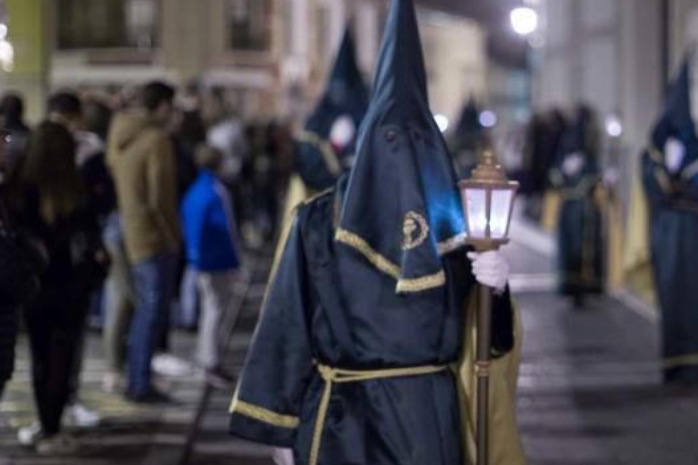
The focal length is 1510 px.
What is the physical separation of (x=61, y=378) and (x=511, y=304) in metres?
4.68

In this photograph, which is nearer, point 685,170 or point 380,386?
point 380,386

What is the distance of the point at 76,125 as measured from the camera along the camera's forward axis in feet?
32.2

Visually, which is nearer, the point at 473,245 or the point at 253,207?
the point at 473,245

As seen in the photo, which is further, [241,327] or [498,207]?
[241,327]

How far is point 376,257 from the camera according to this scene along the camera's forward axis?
487 cm

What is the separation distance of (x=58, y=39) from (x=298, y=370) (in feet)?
137

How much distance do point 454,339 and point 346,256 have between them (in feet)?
1.50

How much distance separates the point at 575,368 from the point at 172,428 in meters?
4.13

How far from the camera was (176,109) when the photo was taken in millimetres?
11797

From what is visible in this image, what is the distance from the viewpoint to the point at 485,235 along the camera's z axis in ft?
15.5

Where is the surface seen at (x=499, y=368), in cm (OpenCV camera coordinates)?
(51, 46, 508)

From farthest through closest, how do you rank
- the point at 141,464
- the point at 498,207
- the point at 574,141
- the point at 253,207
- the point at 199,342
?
1. the point at 253,207
2. the point at 574,141
3. the point at 199,342
4. the point at 141,464
5. the point at 498,207

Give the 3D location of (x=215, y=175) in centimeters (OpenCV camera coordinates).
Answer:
(-110, -47, 1251)

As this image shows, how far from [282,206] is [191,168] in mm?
16376

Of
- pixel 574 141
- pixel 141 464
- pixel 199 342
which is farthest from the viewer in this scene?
pixel 574 141

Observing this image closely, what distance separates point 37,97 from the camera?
44840mm

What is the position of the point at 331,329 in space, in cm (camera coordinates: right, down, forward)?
(-6, 32, 497)

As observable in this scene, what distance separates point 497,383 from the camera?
199 inches

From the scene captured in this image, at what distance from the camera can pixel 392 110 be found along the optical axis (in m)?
4.91

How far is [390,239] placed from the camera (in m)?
4.88

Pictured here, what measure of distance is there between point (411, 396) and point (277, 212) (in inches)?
884

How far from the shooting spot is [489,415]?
4975 mm
